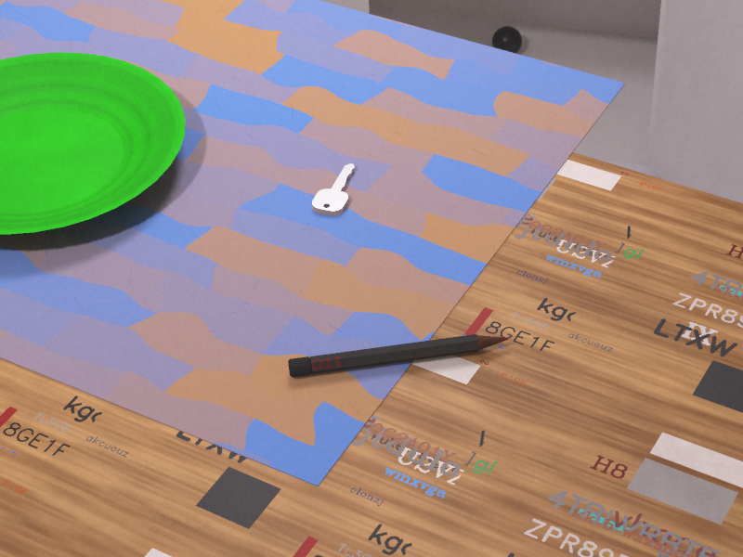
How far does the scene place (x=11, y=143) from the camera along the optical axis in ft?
3.49

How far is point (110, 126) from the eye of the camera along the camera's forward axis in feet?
3.52

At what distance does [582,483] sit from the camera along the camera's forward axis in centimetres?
83.5

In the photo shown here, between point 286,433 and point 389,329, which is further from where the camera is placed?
point 389,329

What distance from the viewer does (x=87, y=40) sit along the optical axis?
1.16 metres

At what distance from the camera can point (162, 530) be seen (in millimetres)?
822

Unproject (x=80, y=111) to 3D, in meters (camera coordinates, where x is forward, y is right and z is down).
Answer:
(1.087, -0.191, -0.110)

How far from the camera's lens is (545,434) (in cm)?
86.1

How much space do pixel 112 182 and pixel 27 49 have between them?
181mm

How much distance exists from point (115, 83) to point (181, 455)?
328mm

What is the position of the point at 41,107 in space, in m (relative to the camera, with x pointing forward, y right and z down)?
(1.092, -0.218, -0.113)

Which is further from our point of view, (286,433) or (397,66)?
(397,66)

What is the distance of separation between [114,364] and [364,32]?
1.159 feet

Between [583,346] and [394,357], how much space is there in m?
0.10

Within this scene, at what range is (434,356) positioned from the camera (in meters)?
0.90

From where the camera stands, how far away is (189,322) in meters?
0.94

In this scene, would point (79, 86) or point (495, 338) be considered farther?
point (79, 86)
